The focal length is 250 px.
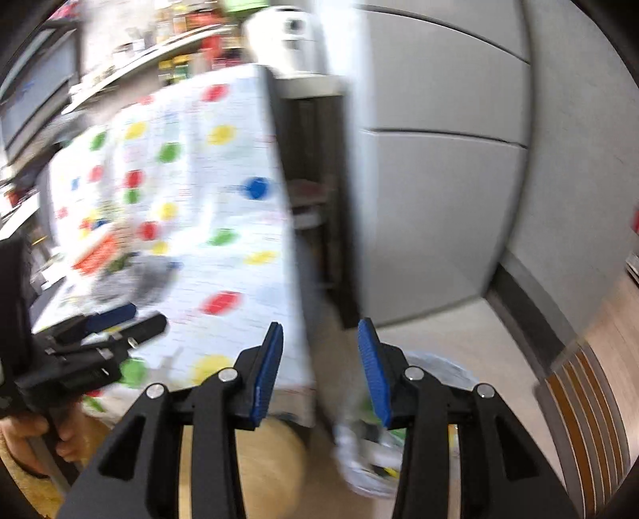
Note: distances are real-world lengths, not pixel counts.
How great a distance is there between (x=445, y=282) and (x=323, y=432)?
22.77 inches

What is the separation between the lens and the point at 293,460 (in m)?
0.27

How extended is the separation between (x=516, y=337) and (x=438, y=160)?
0.70 meters

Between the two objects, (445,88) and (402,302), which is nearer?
(445,88)

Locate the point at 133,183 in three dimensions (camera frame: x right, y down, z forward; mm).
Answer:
(-407, -188, 403)

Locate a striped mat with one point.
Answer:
(587, 399)

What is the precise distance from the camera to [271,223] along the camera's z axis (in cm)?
44.9

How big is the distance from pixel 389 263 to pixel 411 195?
193 millimetres

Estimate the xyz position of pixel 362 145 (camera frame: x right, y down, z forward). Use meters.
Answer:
(0.094, -0.268, 0.480)

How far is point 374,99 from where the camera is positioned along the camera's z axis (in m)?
0.37

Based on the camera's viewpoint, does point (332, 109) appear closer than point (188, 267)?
No

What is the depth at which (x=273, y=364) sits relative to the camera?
9.5cm

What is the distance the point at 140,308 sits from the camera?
303 millimetres

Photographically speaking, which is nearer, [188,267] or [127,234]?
[188,267]

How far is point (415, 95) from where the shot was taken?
36.5 cm

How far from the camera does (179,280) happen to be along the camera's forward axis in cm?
35.2

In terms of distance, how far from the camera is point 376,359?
90 millimetres

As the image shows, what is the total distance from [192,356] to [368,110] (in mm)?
487
